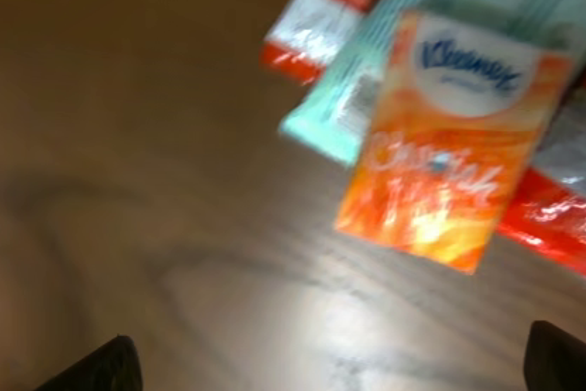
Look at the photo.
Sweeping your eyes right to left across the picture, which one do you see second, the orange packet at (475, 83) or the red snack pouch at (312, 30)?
the red snack pouch
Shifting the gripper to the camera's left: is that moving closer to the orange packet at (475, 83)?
no
